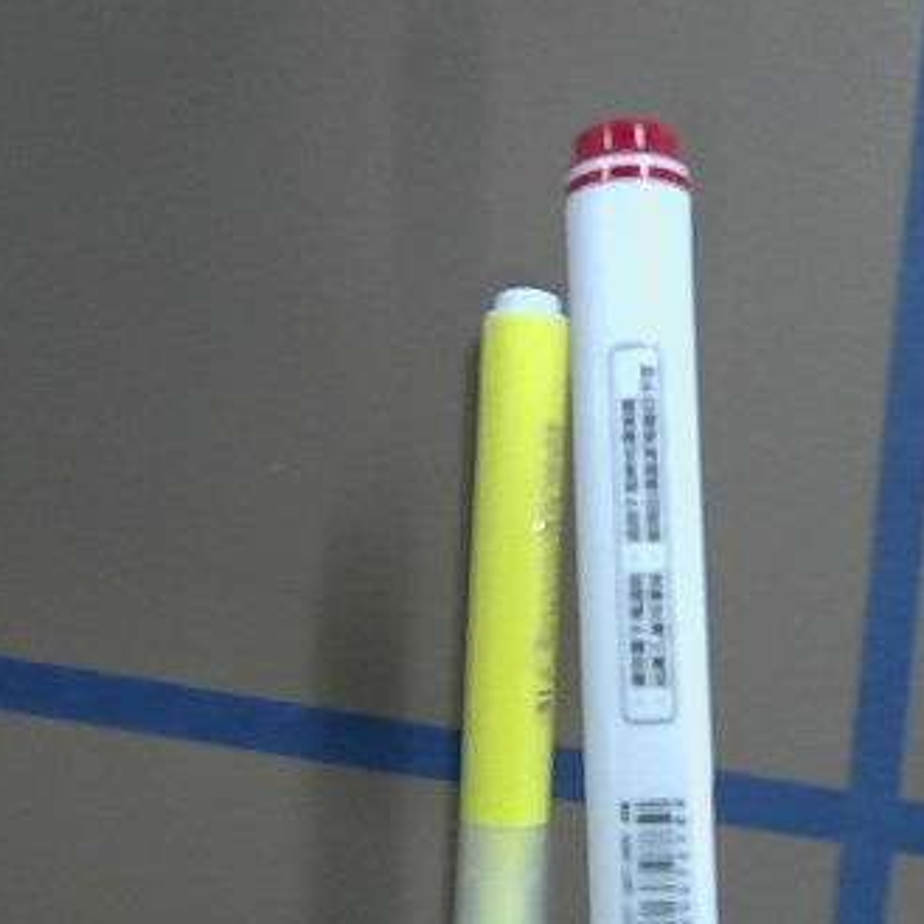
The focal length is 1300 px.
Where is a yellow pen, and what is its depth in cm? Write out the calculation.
Pixel: (523, 386)
Edge pixels: (468, 655), (555, 659)
Size in the image = sqrt((555 - 468)^2 + (659 - 655)^2) = 87 px
Real size ≈ 1.6 cm
Depth = focal length * real size / size in the image = 1300 * 1.6 / 87 = 23.9 cm
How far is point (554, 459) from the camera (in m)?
0.238
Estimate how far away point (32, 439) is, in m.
0.247
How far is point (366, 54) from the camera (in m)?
0.253
